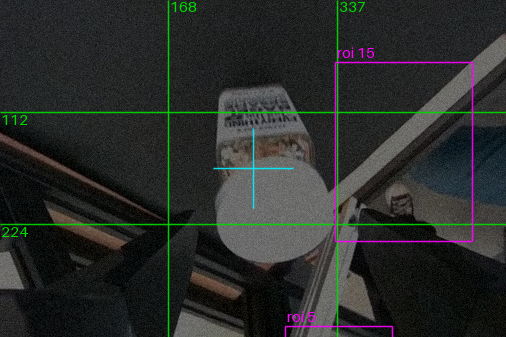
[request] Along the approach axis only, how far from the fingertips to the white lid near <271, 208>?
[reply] 0.007 meters
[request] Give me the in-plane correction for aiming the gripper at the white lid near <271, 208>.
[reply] 0.001 meters left and 0.003 meters up
